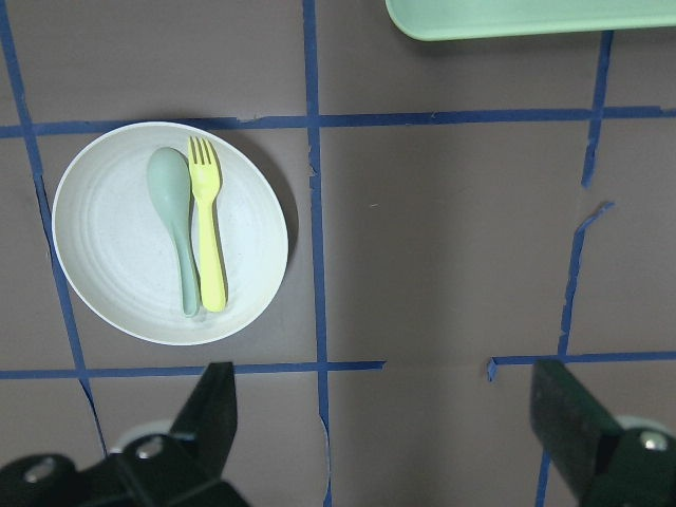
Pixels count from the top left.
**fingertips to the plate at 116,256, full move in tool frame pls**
22.6 centimeters left / 2.5 centimeters down / 28.4 centimeters forward

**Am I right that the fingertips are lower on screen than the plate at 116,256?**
Yes

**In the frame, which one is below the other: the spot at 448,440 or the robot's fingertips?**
The spot at 448,440

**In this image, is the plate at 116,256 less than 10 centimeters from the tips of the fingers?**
No

